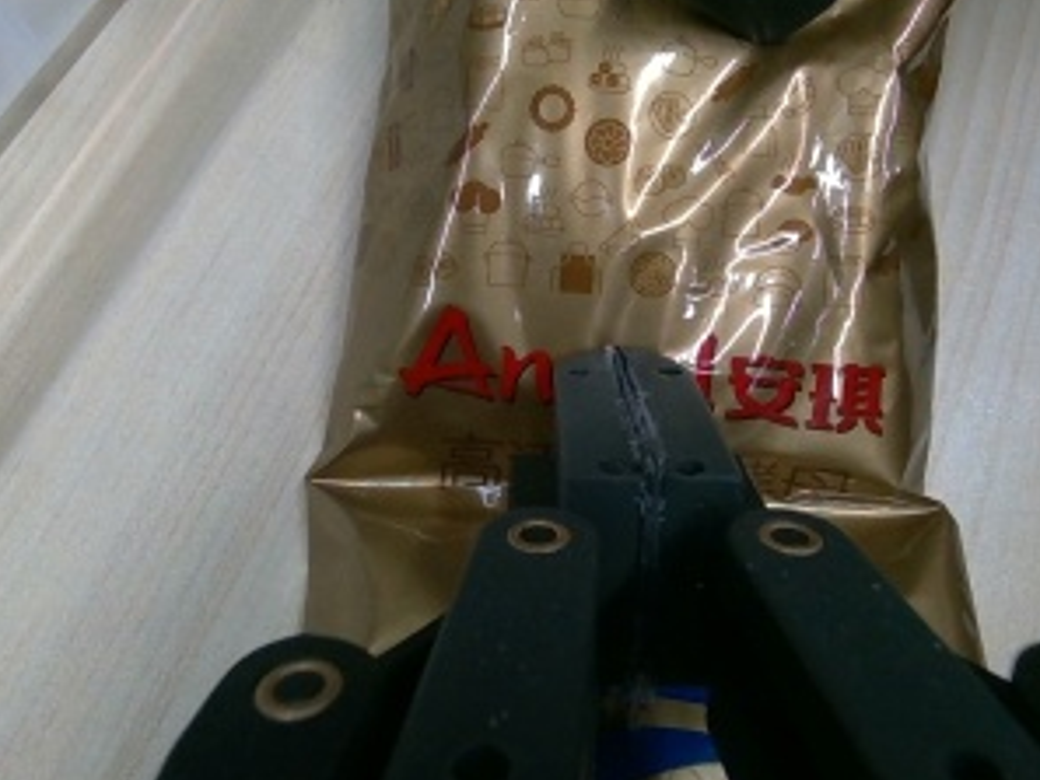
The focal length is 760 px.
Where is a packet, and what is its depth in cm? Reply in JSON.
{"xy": [646, 190], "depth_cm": 9.3}
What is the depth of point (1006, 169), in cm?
14.4
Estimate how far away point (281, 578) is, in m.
0.11
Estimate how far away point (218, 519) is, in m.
0.11
